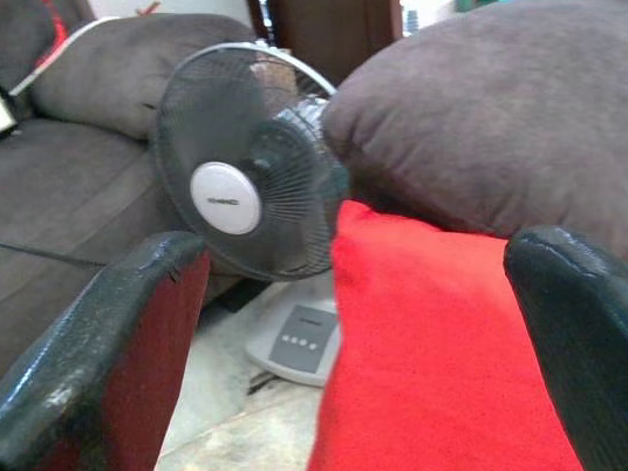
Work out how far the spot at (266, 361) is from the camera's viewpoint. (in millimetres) 843
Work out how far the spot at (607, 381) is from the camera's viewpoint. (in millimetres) 69
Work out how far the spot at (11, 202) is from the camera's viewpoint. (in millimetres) 664
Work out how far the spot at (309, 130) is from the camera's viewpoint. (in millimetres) 611
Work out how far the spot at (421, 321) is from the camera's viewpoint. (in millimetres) 314
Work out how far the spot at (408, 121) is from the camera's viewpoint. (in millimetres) 351
